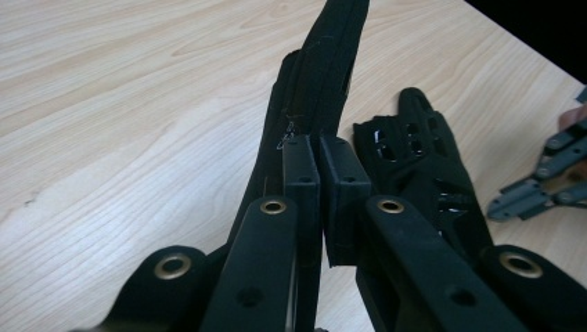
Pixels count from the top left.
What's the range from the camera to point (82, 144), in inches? It's about 8.4 in away.
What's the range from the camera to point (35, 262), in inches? It's about 6.9 in away.
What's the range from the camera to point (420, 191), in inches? It's about 9.1 in away.
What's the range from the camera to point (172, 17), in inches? It's about 11.5 in away.
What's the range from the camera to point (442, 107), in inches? It's about 12.0 in away.
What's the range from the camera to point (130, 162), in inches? It's about 8.5 in away.
